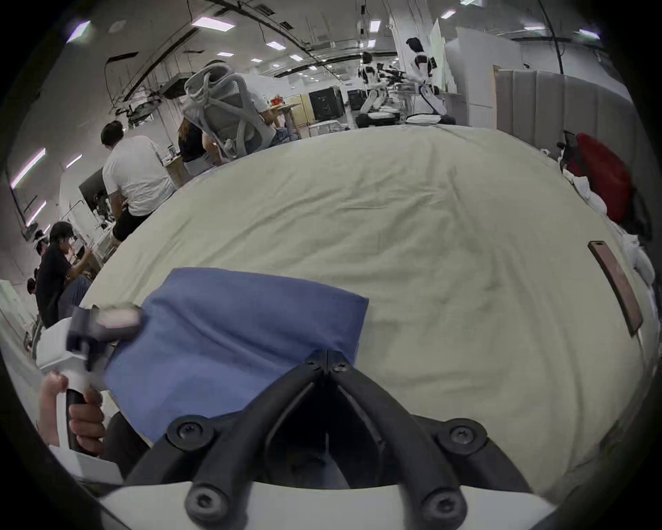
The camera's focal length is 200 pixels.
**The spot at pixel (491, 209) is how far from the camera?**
Approx. 20.2 centimeters

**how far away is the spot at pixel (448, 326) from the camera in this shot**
Approx. 12.6 centimeters

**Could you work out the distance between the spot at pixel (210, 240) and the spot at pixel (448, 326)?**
Approx. 35.4 centimeters

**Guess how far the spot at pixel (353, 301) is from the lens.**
Approx. 14.1 centimeters

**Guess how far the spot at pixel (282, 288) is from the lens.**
Approx. 14.2 centimeters

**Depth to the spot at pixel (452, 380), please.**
Approx. 9.9 centimeters

